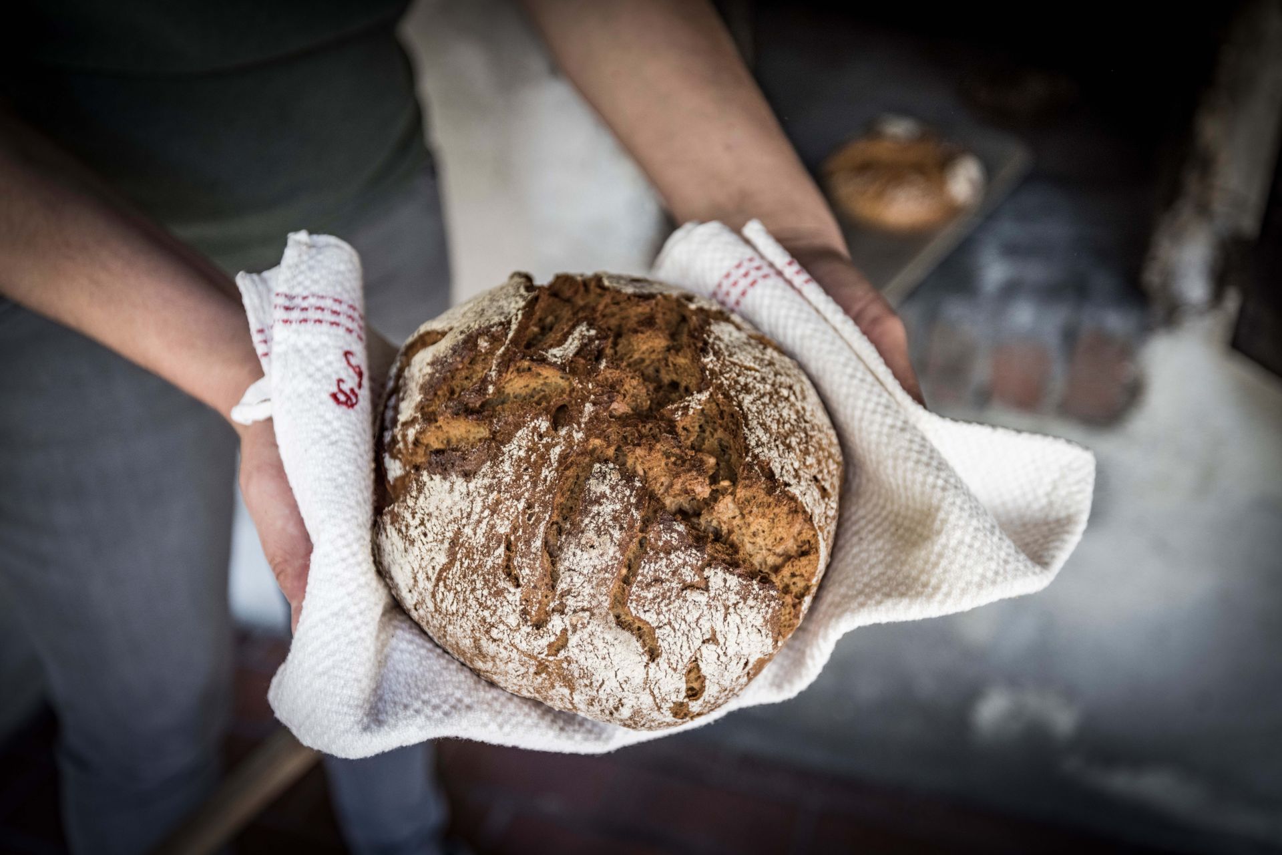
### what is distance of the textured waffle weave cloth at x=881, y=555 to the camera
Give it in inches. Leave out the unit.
22.2

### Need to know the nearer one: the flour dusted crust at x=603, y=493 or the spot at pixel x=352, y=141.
flour dusted crust at x=603, y=493

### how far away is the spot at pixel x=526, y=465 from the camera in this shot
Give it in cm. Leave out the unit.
53.2

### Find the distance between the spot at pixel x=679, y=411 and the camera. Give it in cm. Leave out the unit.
53.9

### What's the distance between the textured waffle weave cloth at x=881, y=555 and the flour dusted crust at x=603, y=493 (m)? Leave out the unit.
0.156

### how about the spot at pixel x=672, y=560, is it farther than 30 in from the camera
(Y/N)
N.

